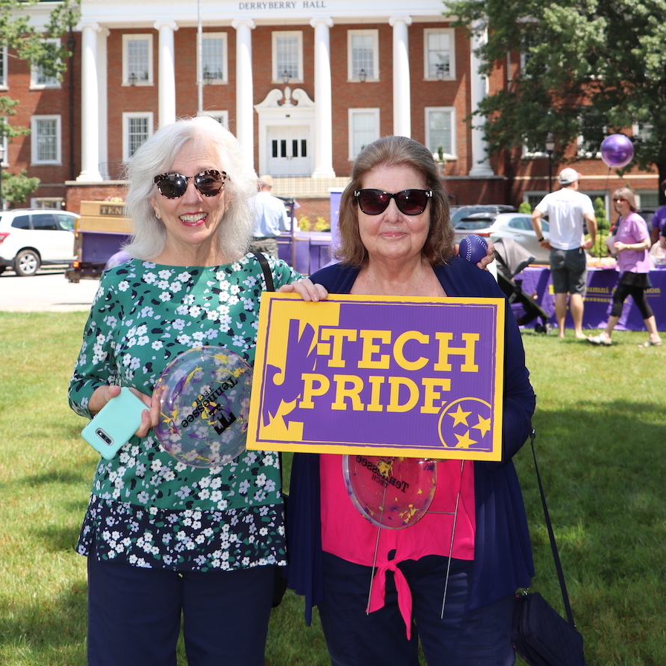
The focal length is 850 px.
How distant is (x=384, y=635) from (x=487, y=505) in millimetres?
501

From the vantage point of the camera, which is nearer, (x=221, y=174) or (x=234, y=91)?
(x=221, y=174)

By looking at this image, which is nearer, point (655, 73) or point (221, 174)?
point (221, 174)

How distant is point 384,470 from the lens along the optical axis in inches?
96.1

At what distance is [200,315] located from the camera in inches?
97.8

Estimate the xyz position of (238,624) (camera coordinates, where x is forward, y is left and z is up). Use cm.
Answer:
(243, 27, -83)

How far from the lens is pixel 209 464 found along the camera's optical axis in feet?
7.81

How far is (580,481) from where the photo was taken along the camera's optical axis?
5685 mm

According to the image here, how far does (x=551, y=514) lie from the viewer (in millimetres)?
5112

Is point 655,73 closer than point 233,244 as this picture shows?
No

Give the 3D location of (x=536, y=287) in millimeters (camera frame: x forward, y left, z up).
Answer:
(13046, -3116, 694)

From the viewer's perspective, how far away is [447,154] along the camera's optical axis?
4571 centimetres

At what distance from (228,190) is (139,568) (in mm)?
1166

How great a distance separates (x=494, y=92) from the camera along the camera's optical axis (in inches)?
1776

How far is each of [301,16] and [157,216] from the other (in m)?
45.4

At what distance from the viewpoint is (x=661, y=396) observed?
26.3 ft

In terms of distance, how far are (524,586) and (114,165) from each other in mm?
46099

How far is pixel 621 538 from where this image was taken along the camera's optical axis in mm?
4740

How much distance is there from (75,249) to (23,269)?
293 inches

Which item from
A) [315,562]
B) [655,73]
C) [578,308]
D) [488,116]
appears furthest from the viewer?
[488,116]

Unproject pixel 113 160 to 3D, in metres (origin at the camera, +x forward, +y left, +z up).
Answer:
(46.83, 12.06, 9.49)

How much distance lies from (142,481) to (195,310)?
1.67 ft

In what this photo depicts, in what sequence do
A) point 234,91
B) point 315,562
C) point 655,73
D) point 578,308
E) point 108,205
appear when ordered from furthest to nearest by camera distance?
point 234,91, point 655,73, point 108,205, point 578,308, point 315,562
